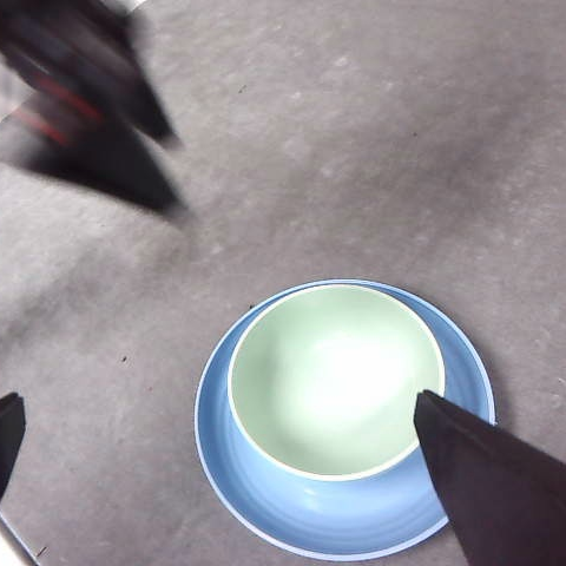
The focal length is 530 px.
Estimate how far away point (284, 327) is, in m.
0.388
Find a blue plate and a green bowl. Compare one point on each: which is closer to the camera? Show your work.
Blue plate: pixel (376, 515), depth ≈ 33.3 cm
Green bowl: pixel (331, 366), depth ≈ 39.3 cm
Comparison: 33.3 < 39.3
Closer to the camera: blue plate
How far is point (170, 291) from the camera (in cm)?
49.4
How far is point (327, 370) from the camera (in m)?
0.393
